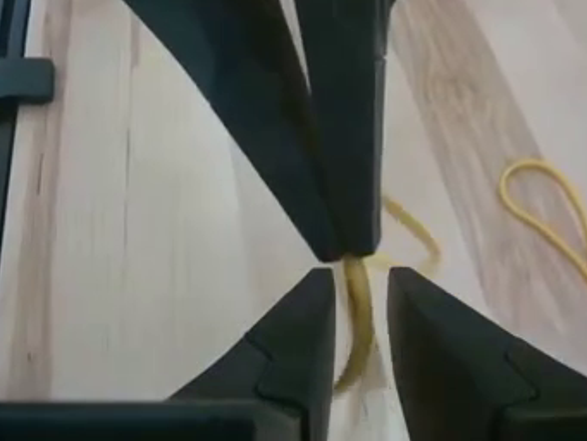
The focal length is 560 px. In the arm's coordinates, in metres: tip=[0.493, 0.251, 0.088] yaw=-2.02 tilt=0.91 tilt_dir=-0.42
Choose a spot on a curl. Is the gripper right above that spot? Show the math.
Curl: pixel (410, 238)
Where the gripper would land: (364, 289)
Gap right in the picture ≈ 0.026 m
Gap up in the picture ≈ 0.061 m
Picture right, in the arm's axes = (cos(yaw), sin(yaw)) = (cos(-2.02), sin(-2.02)) = (-0.434, -0.901)
Picture up, in the arm's axes = (-sin(yaw), cos(yaw)) = (0.901, -0.434)
Move = gap right · picture right + gap up · picture up = 0.026 · (-0.434, -0.901) + 0.061 · (0.901, -0.434) = (0.044, -0.050) m
Target = tip + move = (0.493, 0.251) + (0.044, -0.050) = (0.537, 0.201) m
Distance to move = √(0.044² + (-0.050)²) = 0.067 m
Lined up (within 0.02 m)? 0.067 ≥ 0.02, so no
